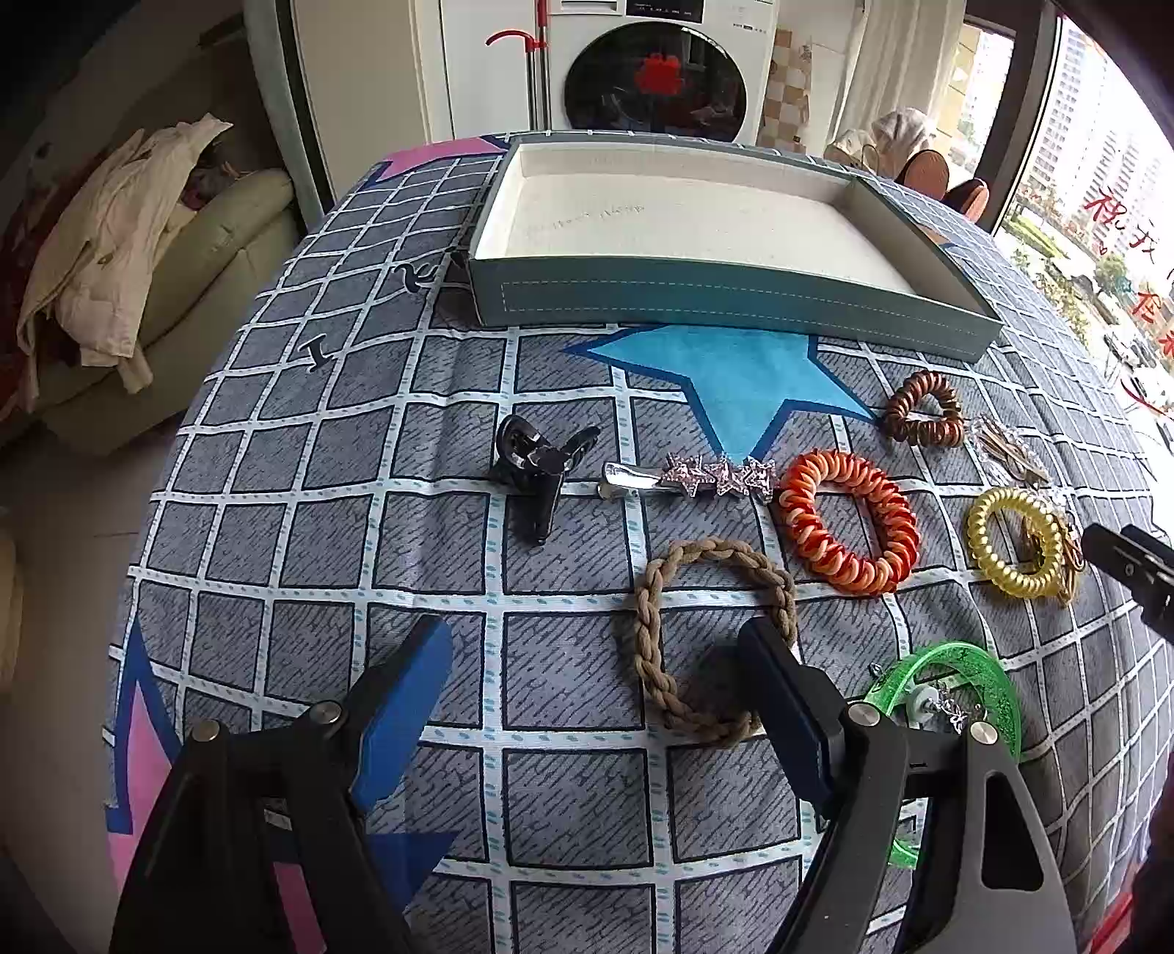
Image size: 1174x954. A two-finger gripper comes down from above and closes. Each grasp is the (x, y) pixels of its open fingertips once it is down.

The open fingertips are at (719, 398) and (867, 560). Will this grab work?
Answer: No

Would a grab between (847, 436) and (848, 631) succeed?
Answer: Yes

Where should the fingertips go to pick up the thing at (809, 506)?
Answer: [[770, 441], [918, 606]]

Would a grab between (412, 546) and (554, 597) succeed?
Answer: No

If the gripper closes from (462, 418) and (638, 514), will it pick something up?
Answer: Yes

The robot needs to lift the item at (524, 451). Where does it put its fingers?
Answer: [[478, 442], [606, 487]]

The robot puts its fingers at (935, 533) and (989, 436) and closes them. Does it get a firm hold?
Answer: No

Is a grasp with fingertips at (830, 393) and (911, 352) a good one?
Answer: No

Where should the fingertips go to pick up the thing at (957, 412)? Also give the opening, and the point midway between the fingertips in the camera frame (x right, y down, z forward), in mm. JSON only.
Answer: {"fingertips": [[887, 382], [963, 458]], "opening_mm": 50, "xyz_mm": [149, -37, 159]}

